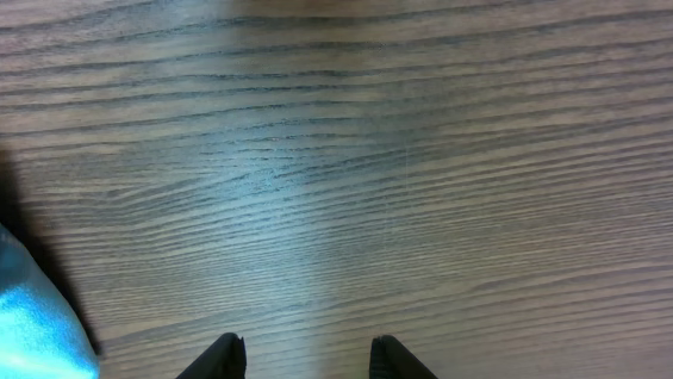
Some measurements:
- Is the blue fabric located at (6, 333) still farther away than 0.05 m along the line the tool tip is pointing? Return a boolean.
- True
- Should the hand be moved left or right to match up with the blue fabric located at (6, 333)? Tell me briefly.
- For the blue fabric located at (6, 333), it's left.
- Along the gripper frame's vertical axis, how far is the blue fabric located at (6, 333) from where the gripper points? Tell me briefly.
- You'd move 0.054 m down.
